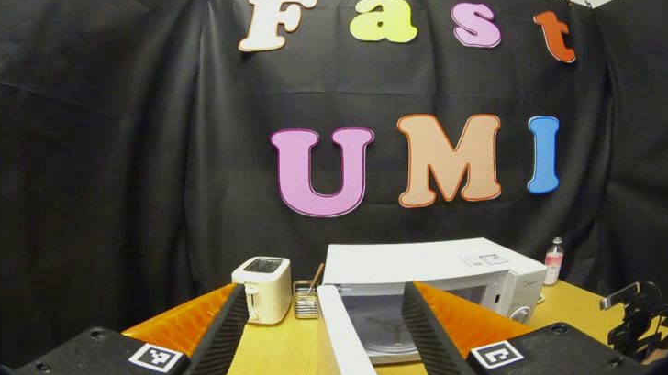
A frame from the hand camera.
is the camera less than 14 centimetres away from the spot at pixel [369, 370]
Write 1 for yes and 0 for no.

0

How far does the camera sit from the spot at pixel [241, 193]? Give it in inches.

Its depth is about 34.4 inches.

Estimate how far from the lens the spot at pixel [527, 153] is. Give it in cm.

78.6 centimetres or so.

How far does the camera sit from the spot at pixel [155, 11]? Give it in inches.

It's roughly 23.1 inches from the lens.

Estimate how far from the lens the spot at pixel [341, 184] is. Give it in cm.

Maybe 84.6 centimetres.

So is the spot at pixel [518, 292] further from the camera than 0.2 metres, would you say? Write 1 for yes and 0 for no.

1

